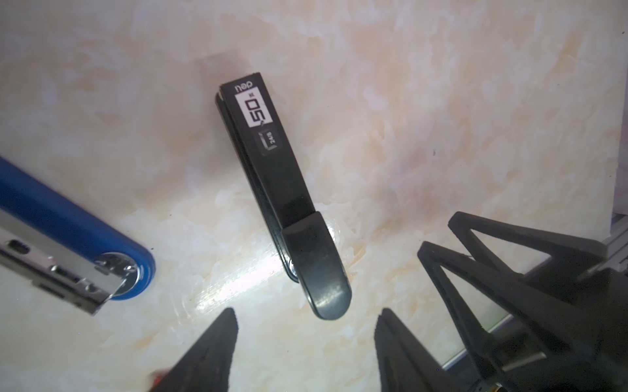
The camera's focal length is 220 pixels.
- the point at (508,220) observed depth: 26.7cm
- farther target (the point at (409,345), the point at (90,358)): The point at (90,358)
- estimated depth of the point at (553,256): 14.4cm
- the point at (286,376) camera depth: 21.1cm
- the point at (243,24) z distance from camera: 14.3cm
